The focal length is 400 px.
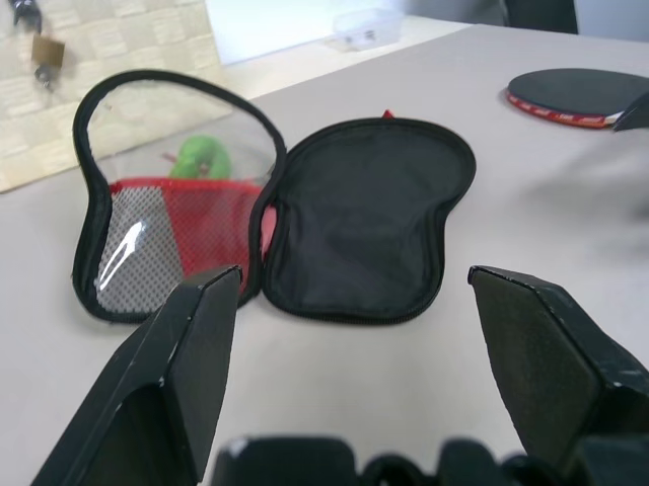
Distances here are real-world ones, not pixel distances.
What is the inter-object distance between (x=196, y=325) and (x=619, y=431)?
0.069 meters

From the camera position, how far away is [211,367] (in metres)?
0.077

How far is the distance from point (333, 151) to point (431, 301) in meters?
0.205

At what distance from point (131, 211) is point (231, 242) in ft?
0.235

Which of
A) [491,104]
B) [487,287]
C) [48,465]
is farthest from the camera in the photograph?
[491,104]

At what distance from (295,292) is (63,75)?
1.145ft

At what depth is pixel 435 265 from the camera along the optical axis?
10.00 inches

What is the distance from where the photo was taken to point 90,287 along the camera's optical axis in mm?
241

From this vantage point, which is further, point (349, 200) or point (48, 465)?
point (349, 200)

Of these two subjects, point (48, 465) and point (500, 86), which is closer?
point (48, 465)

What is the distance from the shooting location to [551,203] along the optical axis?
296 millimetres

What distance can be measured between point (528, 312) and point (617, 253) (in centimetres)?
22.7

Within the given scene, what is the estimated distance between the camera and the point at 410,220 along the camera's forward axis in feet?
0.949

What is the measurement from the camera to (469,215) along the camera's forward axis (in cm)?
29.9

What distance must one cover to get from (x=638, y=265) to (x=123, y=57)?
1.637 feet

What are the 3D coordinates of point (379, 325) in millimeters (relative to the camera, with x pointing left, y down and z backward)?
(-33, 47, -233)

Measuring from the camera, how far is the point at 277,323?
0.799ft

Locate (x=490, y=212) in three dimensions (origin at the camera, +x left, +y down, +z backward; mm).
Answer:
(-125, -25, -298)

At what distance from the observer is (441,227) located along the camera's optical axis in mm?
279

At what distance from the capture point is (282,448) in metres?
0.052

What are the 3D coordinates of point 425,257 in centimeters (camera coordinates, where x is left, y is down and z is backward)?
(-6.6, 0.8, -26.0)

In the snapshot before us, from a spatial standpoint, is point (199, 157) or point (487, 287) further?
point (199, 157)

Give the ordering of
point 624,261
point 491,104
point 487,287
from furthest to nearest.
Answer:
1. point 491,104
2. point 624,261
3. point 487,287
